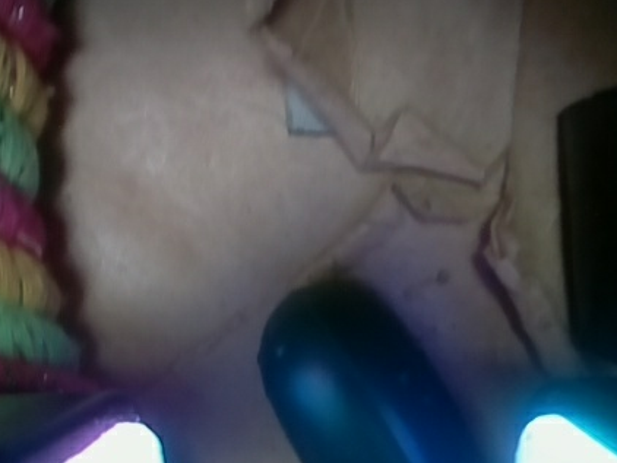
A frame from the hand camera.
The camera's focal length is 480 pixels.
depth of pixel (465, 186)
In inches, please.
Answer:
3.2 inches
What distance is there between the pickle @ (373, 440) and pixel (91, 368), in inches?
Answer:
2.0 inches
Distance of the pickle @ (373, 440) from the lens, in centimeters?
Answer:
6.6 centimeters
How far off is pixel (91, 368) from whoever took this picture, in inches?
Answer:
3.3 inches
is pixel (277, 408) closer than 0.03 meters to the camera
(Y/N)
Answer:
N
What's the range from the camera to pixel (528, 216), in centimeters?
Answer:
8.3 centimeters
